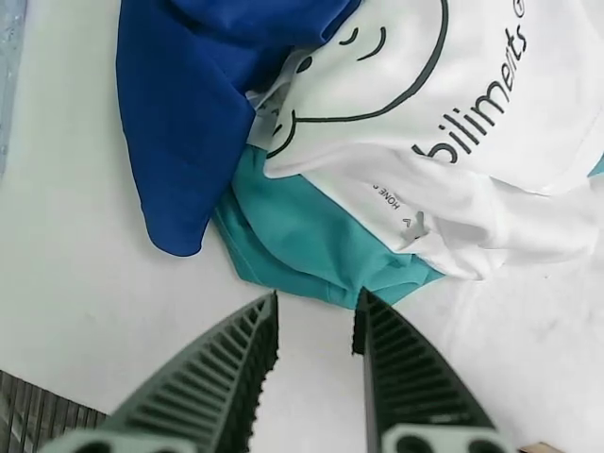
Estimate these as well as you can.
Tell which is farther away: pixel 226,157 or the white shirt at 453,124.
I think pixel 226,157.
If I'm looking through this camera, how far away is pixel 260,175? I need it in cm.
Somewhere near 24.9 cm.
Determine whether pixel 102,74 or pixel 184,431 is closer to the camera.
Pretty sure it's pixel 184,431.
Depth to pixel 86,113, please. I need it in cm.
Close to 31.5 cm.
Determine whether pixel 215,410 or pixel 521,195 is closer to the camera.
Pixel 215,410 is the nearer one.
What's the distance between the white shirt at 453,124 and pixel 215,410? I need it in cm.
approx 14.6 cm
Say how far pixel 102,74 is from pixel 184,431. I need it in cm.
Roughly 30.0 cm.
